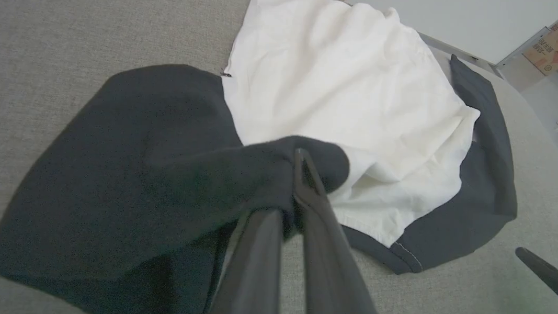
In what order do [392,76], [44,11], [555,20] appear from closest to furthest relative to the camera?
[44,11] < [392,76] < [555,20]

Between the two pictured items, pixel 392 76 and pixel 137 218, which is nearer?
pixel 137 218

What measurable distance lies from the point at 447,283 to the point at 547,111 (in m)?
2.292

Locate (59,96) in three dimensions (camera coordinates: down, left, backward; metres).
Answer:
(-0.042, 0.151, -0.171)

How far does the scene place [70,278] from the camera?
13.2cm

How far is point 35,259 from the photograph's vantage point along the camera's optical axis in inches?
5.03

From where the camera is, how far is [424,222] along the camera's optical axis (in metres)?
0.232

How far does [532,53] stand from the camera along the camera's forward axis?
6.791 feet

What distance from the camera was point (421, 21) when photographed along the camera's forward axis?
1144 mm

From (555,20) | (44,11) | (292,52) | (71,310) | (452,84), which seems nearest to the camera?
(71,310)

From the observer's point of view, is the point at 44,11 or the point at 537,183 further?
the point at 537,183

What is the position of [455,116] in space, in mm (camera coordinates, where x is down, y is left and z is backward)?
(-51, -223, -314)

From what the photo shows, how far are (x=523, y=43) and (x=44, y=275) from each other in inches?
77.06

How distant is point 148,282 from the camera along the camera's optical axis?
14.4 centimetres

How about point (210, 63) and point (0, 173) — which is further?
point (210, 63)

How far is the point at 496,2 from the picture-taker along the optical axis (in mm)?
1063

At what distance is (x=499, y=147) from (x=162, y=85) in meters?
0.406

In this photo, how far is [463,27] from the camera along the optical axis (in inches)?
46.37

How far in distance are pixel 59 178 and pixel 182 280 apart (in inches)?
3.51

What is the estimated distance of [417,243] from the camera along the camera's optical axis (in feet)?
0.721

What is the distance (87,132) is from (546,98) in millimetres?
2745

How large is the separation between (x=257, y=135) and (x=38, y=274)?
152 mm

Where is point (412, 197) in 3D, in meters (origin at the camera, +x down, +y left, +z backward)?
(0.034, -0.114, -0.219)
